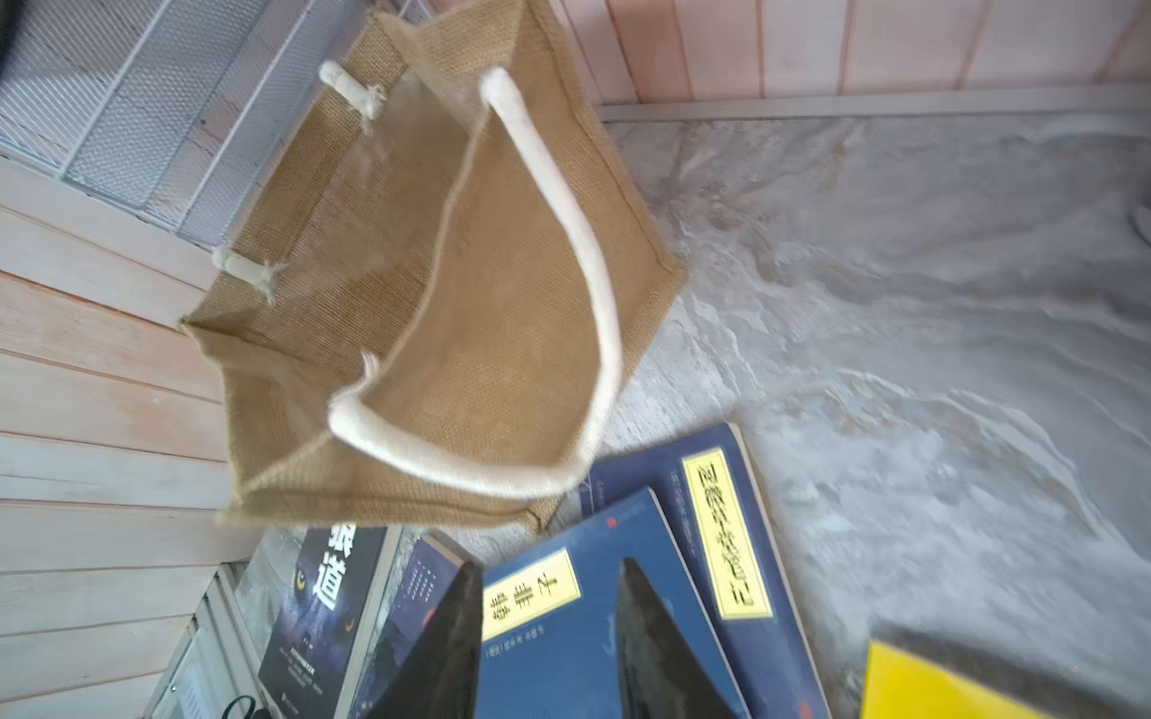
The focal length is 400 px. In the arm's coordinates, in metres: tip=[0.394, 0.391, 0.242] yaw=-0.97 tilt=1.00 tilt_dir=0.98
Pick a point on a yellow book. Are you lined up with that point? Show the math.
Yellow book: at (913, 690)
Where the gripper would land if lowered vertically: (718, 567)
Offset right in the image ≈ 0.083 m
Offset up in the image ≈ -0.050 m
Image right, in the arm's axes = (cos(yaw), sin(yaw)) = (cos(-0.97), sin(-0.97)) = (0.565, -0.825)
Image up, in the arm's axes = (-sin(yaw), cos(yaw)) = (0.825, 0.565)
Move = offset right × image right + offset up × image up = 0.083 × (0.565, -0.825) + (-0.050) × (0.825, 0.565) = (0.006, -0.097) m
New position = tip + move = (0.394, 0.391) + (0.006, -0.097) = (0.400, 0.294) m
Distance to move = √(0.006² + (-0.097)²) = 0.097 m
Lined up (within 0.02 m)? 0.097 ≥ 0.02, so no
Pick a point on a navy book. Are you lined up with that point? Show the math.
Navy book: at (697, 473)
Where the gripper would land if lowered vertically: (718, 567)
Offset right in the image ≈ -0.006 m
Offset up in the image ≈ 0.055 m
Image right, in the arm's axes = (cos(yaw), sin(yaw)) = (cos(-0.97), sin(-0.97)) = (0.565, -0.825)
Image up, in the arm's axes = (-sin(yaw), cos(yaw)) = (0.825, 0.565)
Move = offset right × image right + offset up × image up = -0.006 × (0.565, -0.825) + 0.055 × (0.825, 0.565) = (0.042, 0.036) m
New position = tip + move = (0.394, 0.391) + (0.042, 0.036) = (0.436, 0.427) m
Distance to move = √(0.042² + 0.036²) = 0.055 m
Lined up (within 0.02 m)? 0.055 ≥ 0.02, so no
